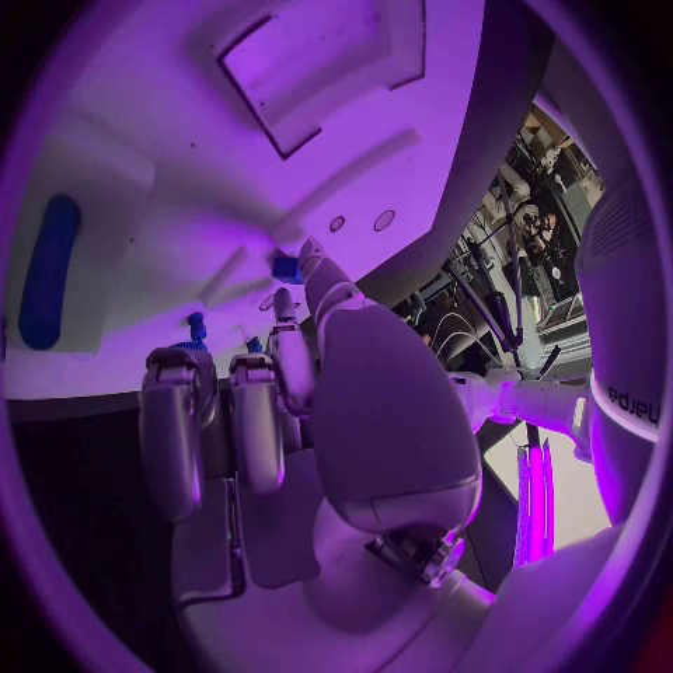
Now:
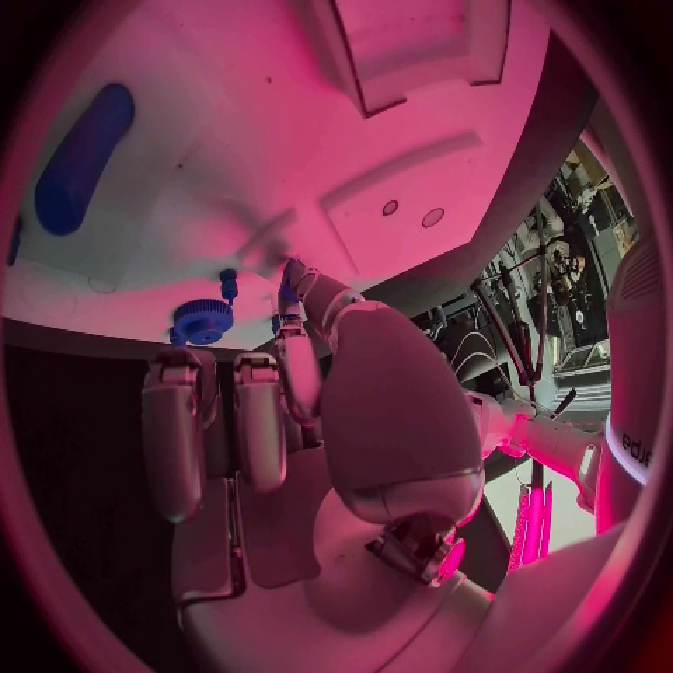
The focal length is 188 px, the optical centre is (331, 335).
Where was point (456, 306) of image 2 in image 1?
[433, 288]
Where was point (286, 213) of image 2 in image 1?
[238, 253]
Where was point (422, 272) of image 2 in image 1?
[388, 268]
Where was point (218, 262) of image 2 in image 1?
[184, 309]
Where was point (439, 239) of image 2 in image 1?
[396, 236]
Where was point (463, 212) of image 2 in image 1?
[415, 206]
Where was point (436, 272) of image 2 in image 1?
[402, 265]
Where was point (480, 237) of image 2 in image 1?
[440, 223]
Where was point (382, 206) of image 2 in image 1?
[328, 225]
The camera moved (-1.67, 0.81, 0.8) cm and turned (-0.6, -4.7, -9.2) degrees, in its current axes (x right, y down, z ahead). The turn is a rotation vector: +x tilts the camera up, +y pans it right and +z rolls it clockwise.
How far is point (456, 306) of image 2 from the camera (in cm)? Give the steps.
Match in image 1: (433, 288)
Lens distortion: too large to triangulate
Depth by eye ≈ 111.7 cm
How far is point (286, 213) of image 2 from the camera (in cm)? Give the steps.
Match in image 1: (238, 253)
Lens distortion: too large to triangulate
Depth by eye ≈ 10.7 cm
